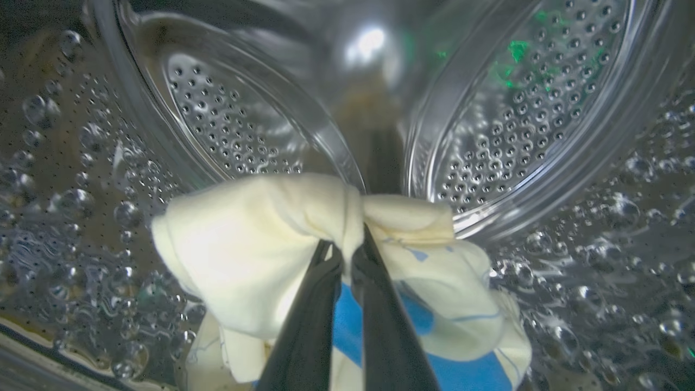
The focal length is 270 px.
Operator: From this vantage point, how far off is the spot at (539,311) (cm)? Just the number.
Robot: 22.9
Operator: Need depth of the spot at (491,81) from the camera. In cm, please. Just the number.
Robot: 24.5
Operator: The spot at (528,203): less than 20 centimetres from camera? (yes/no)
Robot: No
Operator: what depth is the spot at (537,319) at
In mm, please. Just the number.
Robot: 227
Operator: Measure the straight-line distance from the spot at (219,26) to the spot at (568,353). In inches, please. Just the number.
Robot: 15.8
